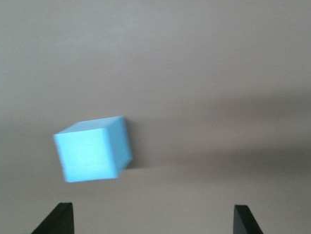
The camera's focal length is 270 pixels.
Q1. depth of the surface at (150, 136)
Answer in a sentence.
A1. Measured from the camera, the surface at (150, 136) is 35.7 centimetres away.

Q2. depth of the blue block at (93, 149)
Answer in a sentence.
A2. Measured from the camera, the blue block at (93, 149) is 31.8 centimetres away.

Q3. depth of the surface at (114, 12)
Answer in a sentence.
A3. Measured from the camera, the surface at (114, 12) is 32.9 centimetres away.

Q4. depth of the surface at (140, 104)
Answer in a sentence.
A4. Measured from the camera, the surface at (140, 104) is 35.0 centimetres away.

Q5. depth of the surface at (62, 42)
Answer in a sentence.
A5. Measured from the camera, the surface at (62, 42) is 35.0 centimetres away.

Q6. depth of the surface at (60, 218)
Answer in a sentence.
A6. Measured from the camera, the surface at (60, 218) is 13.8 centimetres away.

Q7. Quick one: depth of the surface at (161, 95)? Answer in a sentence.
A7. In camera coordinates, the surface at (161, 95) has a depth of 34.2 centimetres.

